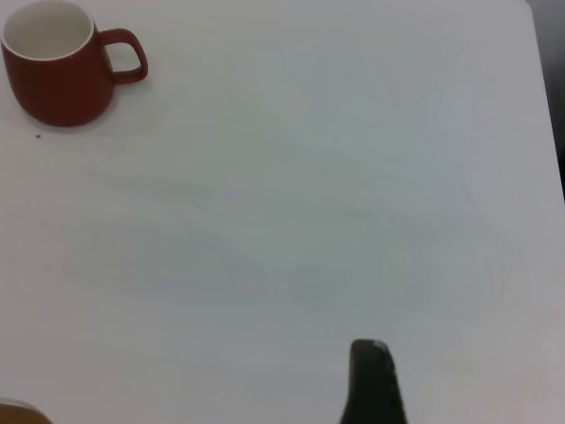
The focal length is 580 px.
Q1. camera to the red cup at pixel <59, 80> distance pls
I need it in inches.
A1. Estimated at 20.0 in.

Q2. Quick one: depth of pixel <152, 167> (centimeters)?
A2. 55.3 cm or so.

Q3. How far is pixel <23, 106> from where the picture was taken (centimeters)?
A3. 55.2 cm or so.

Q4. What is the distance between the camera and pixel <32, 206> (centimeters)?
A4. It's roughly 52.1 cm from the lens.

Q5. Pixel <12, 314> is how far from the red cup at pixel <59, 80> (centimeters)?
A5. Close to 20.4 cm.

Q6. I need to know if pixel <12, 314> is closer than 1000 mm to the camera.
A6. Yes.

